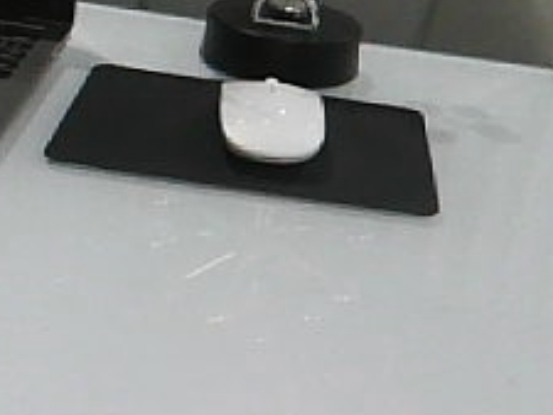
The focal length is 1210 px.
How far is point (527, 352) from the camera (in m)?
0.512
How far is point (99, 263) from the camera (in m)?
0.535
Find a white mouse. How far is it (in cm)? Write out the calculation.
Position in the image: (274, 124)
Opposite edges: (219, 121), (323, 121)
Span in the image = 323 - 219 = 104 px
Actual span: about 5.7 cm
Distance from the camera = focal length * actual span / span in the image = 1210 * 5.7 / 104 = 66.3 cm
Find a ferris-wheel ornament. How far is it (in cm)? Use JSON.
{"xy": [281, 33], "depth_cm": 77.2}
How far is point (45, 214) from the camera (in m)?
0.573
